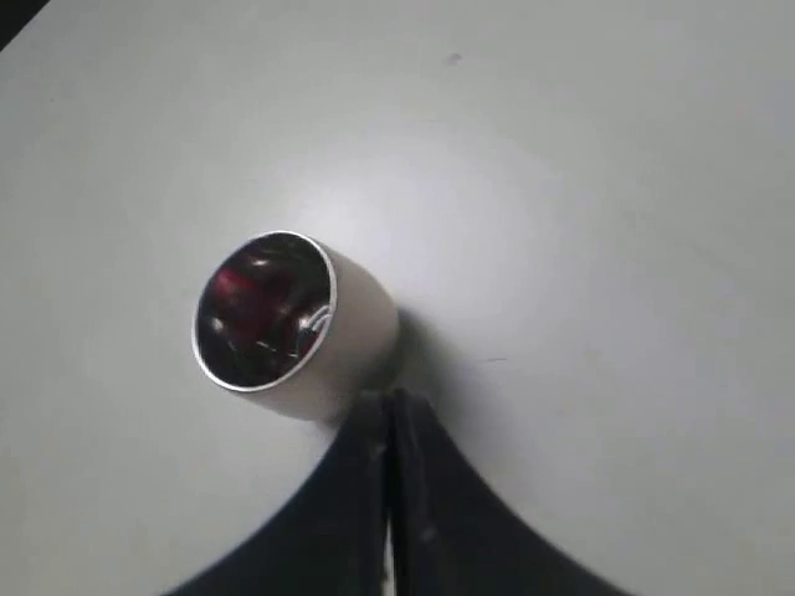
**How wide is the small steel cup at (296,325) where the fingers would close on it?**
About 8.1 centimeters

**The small steel cup at (296,325) — depth?**
About 29.0 centimeters

